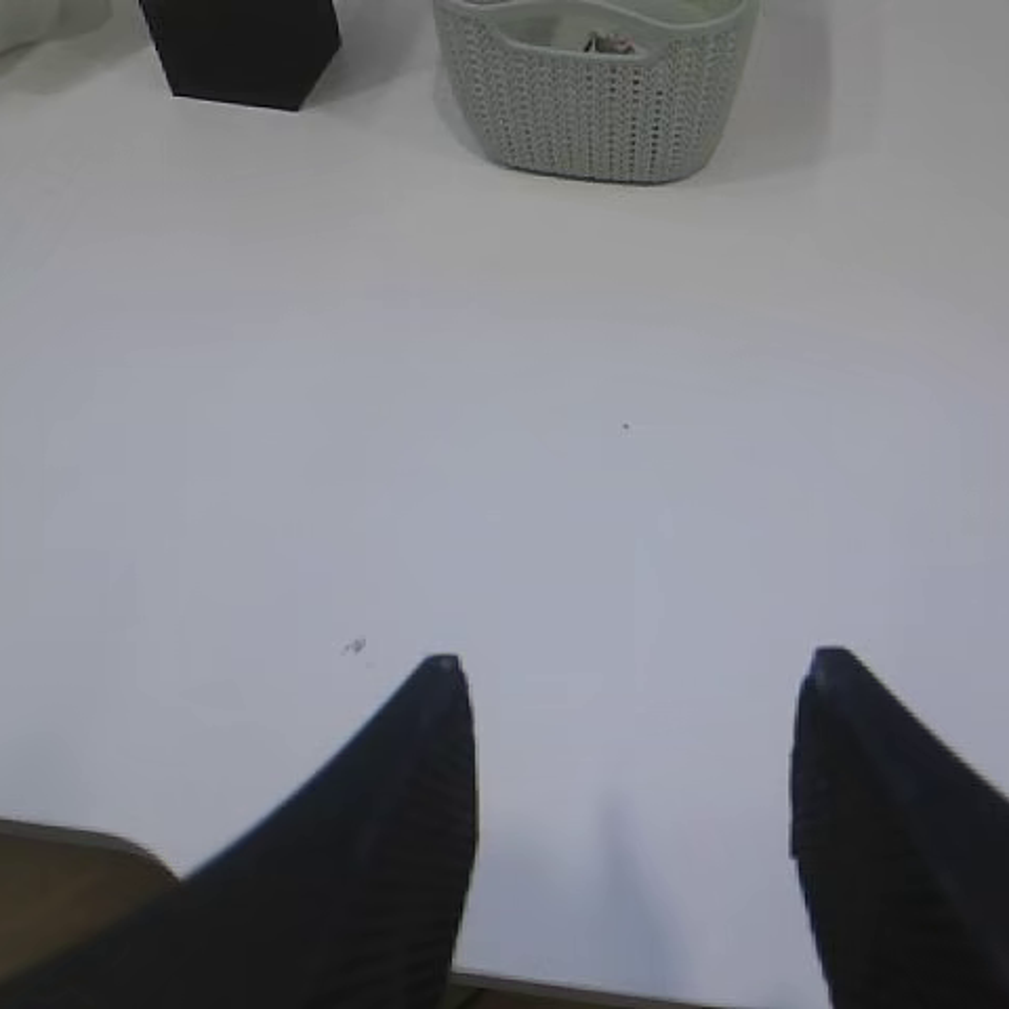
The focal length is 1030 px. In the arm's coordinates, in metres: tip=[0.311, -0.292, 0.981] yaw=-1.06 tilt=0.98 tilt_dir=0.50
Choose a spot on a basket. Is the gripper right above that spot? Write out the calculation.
Basket: pixel (589, 87)
Spot straight below the gripper: (599, 937)
Error right in the image ≈ -0.006 m
Error up in the image ≈ 0.354 m
Image right, in the arm's axes = (cos(yaw), sin(yaw)) = (cos(-1.06), sin(-1.06)) = (0.489, -0.872)
Image up, in the arm's axes = (-sin(yaw), cos(yaw)) = (0.872, 0.489)
Move = error right × image right + error up × image up = -0.006 × (0.489, -0.872) + 0.354 × (0.872, 0.489) = (0.306, 0.178) m
New position = tip + move = (0.311, -0.292) + (0.306, 0.178) = (0.617, -0.114) m
Length of the move = √(0.306² + 0.178²) = 0.354 m
Lined up (within 0.02 m)? 0.354 ≥ 0.02, so no
